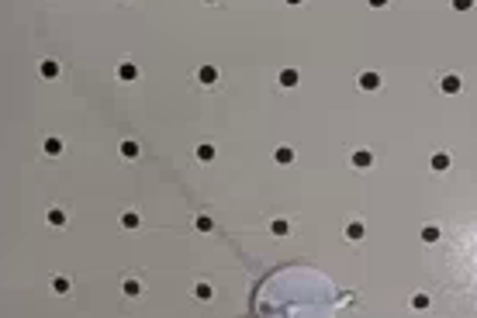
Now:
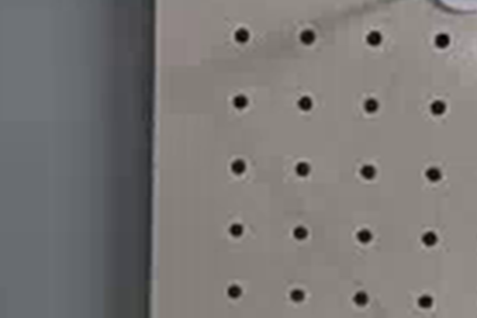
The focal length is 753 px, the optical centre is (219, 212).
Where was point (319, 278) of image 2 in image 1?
[155, 201]
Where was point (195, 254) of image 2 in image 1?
[6, 175]
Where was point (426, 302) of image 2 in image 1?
[281, 228]
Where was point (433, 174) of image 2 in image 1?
[288, 78]
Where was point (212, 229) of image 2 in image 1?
[24, 146]
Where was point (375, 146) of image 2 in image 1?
[216, 43]
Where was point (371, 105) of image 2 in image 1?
out of view
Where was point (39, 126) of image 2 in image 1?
out of view
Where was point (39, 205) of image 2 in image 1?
out of view
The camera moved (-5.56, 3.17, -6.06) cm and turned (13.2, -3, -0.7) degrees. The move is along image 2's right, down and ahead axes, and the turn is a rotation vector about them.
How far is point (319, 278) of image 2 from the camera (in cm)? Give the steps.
Same point in image 1: (155, 201)
Lens distortion: small
With the camera's turn undone = (155, 201) rotated by (-13.2, 3, 0.7) degrees = (193, 376)
Shift in x = 193 - 319 = -126 px
Pixels from centre = 193 - 219 = -26 px
Depth = (focal length * move right - pixels from centre * move ahead) / shift = (753 * (-5.56) - (-26) * (-6.06)) / (-126) = (-4186.68 - 157.56) / (-126) = -4344.24 / (-126) = 34.5 cm
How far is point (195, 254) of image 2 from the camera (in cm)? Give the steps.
Same point in image 1: (6, 175)
Lens distortion: small
With the camera's turn undone = (6, 175) rotated by (-13.2, 3, 0.7) degrees = (45, 347)
Shift in x = 45 - 195 = -150 px
Pixels from centre = 45 - 219 = -174 px
Depth = (focal length * move right - pixels from centre * move ahead) / shift = (753 * (-5.56) - (-174) * (-6.06)) / (-150) = (-4186.68 - 1054.44) / (-150) = -5241.12 / (-150) = 34.9 cm
